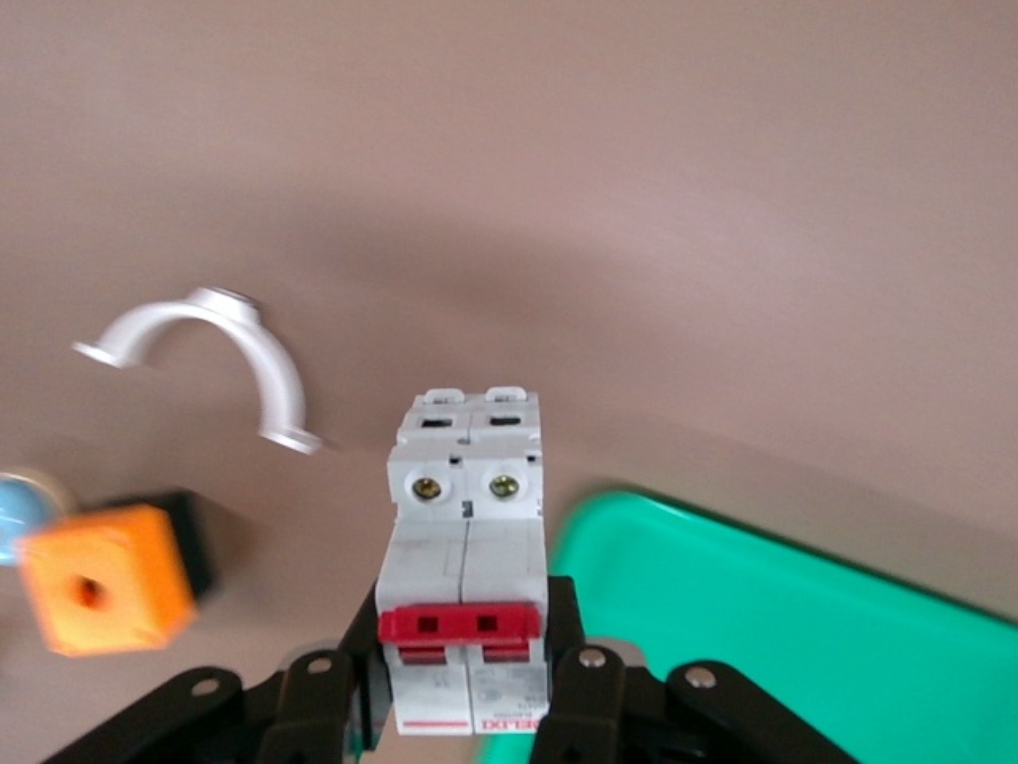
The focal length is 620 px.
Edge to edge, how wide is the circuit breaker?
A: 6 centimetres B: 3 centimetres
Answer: B: 3 centimetres
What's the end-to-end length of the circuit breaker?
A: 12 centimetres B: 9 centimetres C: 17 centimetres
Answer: B: 9 centimetres
